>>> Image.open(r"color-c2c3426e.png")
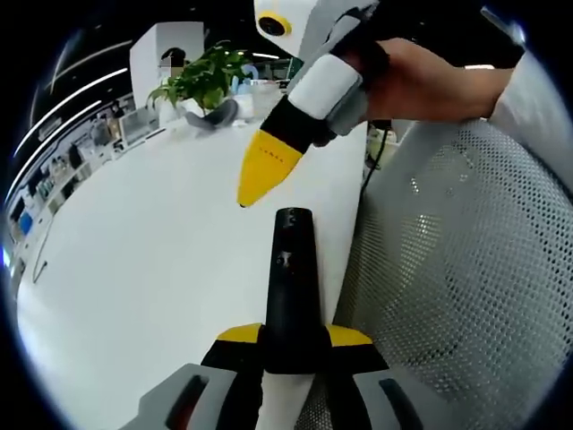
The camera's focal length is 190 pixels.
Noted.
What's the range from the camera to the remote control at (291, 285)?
~0.12 m.
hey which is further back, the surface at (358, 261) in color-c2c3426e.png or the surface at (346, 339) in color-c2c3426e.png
The surface at (358, 261) in color-c2c3426e.png.
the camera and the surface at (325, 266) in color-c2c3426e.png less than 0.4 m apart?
Yep.
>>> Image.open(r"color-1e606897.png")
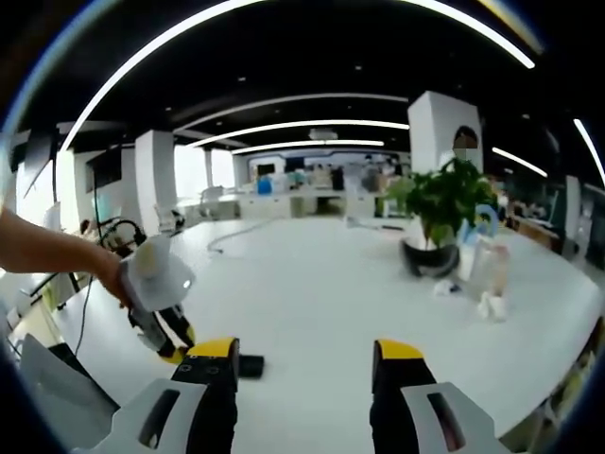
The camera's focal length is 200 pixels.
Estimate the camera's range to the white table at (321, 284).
~0.47 m.
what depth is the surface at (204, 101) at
~2.61 m.
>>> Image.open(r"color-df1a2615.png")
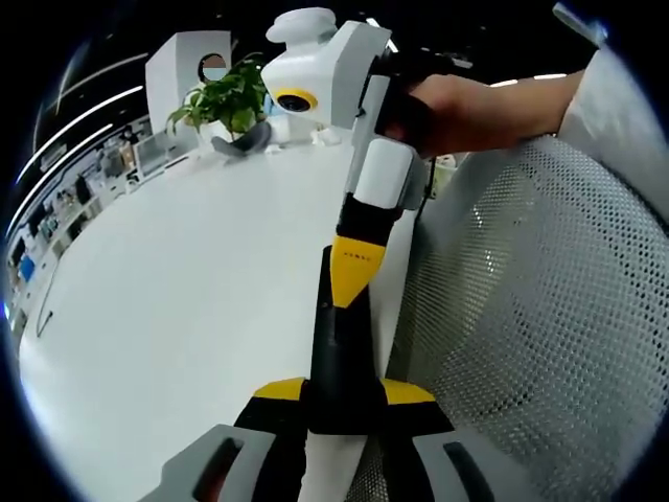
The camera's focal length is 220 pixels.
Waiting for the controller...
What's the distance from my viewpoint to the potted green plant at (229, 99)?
~0.41 m.
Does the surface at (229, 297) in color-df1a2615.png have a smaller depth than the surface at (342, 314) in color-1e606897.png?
Yep.
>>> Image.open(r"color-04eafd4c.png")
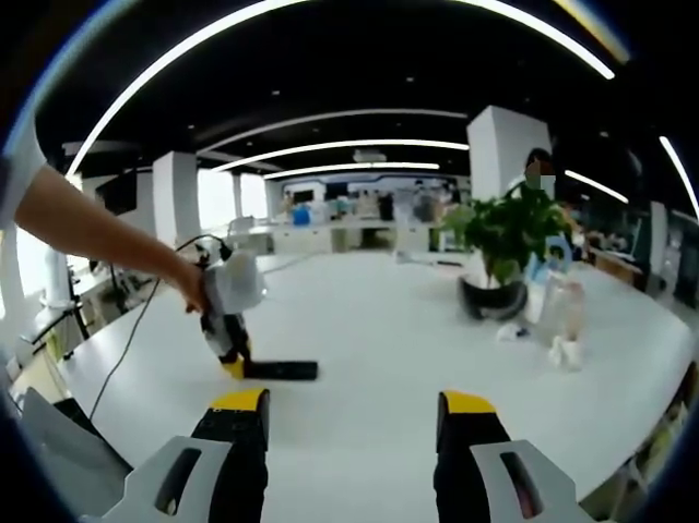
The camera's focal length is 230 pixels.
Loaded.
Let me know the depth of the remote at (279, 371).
~0.34 m.
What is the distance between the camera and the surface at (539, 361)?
~0.29 m.
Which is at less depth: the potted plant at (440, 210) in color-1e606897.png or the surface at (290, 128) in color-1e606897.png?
The potted plant at (440, 210) in color-1e606897.png.
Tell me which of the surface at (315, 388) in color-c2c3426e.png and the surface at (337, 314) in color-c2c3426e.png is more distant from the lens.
The surface at (337, 314) in color-c2c3426e.png.
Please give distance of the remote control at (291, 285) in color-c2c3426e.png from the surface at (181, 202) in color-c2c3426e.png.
~0.21 m.
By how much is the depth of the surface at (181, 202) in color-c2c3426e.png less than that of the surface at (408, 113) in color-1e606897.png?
2.60 m.
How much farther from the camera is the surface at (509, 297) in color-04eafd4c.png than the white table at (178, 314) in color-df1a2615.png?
0.28 m.
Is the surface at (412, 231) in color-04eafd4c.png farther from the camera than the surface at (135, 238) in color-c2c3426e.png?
Yep.
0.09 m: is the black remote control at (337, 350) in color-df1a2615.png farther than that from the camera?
Yep.
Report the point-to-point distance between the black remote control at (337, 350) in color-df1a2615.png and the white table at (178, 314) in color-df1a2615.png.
~0.15 m.
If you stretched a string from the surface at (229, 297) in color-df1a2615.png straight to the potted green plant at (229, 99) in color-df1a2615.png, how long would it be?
~0.58 m.
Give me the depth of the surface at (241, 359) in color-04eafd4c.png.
~0.33 m.
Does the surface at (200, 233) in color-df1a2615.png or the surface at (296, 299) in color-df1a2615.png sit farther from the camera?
The surface at (200, 233) in color-df1a2615.png.
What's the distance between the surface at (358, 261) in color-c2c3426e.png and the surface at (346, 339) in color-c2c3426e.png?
~0.10 m.
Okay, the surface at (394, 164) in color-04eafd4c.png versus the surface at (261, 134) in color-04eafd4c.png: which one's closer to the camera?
The surface at (261, 134) in color-04eafd4c.png.
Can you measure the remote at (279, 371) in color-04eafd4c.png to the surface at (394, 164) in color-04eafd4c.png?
~5.55 m.
